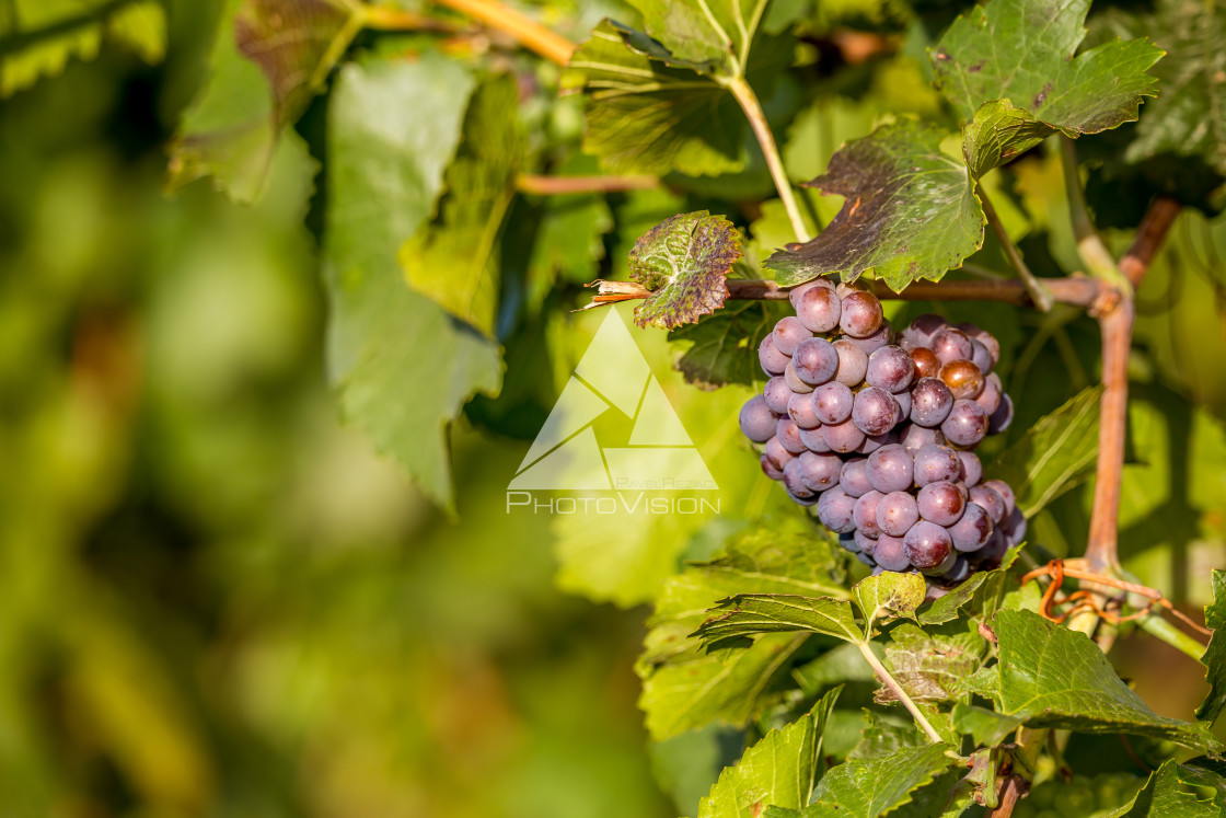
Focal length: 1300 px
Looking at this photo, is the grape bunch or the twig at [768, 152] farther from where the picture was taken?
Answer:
the twig
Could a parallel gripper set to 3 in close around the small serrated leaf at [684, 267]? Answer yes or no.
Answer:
yes
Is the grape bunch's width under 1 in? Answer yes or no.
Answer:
no
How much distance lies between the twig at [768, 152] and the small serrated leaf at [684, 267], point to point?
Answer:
3.0 in
